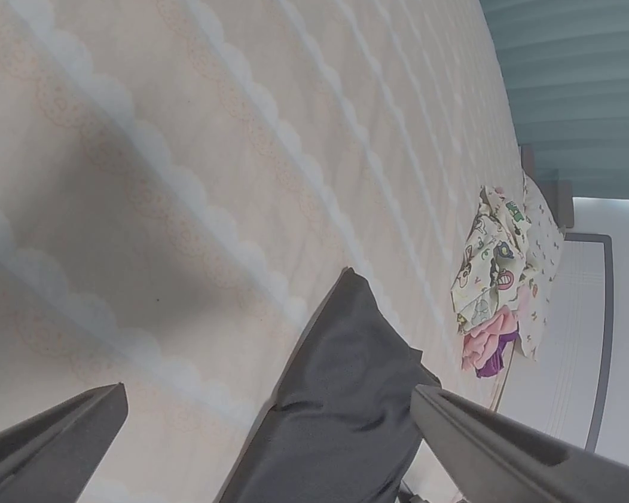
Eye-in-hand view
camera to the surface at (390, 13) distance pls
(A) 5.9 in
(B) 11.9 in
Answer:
(B)
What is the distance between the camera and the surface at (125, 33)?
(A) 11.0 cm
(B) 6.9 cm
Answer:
(A)
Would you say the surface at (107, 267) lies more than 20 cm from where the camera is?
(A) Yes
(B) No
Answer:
(B)
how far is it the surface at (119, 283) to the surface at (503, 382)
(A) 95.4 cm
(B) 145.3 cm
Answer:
(B)
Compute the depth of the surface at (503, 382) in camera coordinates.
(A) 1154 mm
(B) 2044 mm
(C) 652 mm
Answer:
(A)
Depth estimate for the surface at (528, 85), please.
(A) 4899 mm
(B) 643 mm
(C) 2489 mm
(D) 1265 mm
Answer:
(D)
